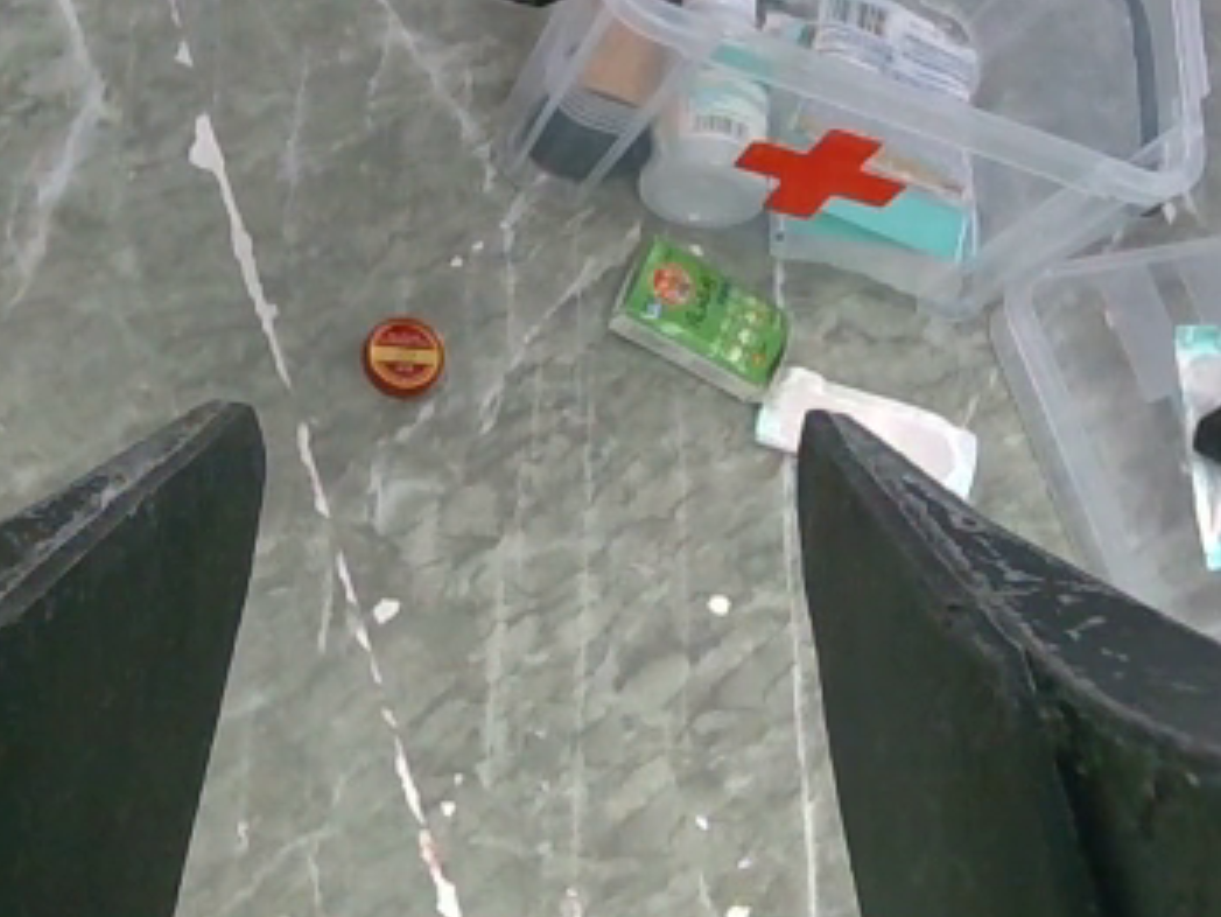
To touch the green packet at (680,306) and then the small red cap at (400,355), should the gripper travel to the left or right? left
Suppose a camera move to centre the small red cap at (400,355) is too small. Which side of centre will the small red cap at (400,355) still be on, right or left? left
